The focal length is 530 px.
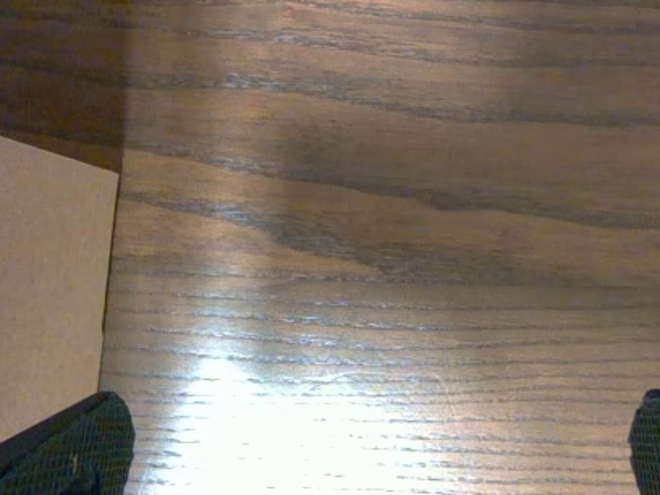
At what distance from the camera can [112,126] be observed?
0.158m

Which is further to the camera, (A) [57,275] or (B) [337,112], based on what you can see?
(B) [337,112]

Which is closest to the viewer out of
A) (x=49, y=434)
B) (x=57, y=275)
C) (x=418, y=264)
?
(x=49, y=434)

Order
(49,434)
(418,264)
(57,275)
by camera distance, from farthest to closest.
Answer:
(418,264) > (57,275) > (49,434)

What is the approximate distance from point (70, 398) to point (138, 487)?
36mm

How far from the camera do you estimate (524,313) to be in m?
0.147

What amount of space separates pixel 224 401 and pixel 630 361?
4.63 inches

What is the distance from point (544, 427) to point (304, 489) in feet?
0.232

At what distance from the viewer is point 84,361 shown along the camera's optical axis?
0.482 ft

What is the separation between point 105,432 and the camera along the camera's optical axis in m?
0.094

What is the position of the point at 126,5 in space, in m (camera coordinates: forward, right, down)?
(0.158, -0.059, -0.071)

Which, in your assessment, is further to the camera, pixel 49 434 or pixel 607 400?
pixel 607 400

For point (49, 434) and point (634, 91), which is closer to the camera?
point (49, 434)

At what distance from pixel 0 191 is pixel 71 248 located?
0.032 meters

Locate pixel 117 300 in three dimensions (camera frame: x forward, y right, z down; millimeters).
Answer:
(157, -61, 15)

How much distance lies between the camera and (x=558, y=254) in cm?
14.7

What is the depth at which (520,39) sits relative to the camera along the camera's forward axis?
14.9cm

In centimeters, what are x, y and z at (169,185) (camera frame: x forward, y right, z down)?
(15.6, -4.6, -1.8)

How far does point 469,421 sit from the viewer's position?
14.8 centimetres

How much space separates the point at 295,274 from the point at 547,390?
0.080 metres

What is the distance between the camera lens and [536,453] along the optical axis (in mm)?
146

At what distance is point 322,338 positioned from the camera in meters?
0.152

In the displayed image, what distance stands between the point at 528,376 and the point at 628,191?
0.061 metres
